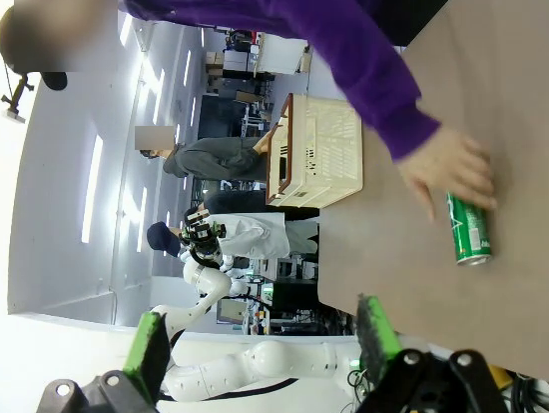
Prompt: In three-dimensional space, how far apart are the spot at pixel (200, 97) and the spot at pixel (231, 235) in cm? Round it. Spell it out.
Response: four hundred forty-five centimetres

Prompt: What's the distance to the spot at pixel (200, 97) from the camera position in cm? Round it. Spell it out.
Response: five hundred eighty-four centimetres

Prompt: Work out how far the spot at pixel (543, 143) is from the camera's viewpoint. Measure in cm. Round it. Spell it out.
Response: thirty-five centimetres

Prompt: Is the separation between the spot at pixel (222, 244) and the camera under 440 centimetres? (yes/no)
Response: yes

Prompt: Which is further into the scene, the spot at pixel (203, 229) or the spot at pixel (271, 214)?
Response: the spot at pixel (271, 214)

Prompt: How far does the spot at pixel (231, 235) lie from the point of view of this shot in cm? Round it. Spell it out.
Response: two hundred centimetres

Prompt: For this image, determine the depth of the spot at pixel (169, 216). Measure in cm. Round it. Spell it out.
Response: five hundred forty-eight centimetres

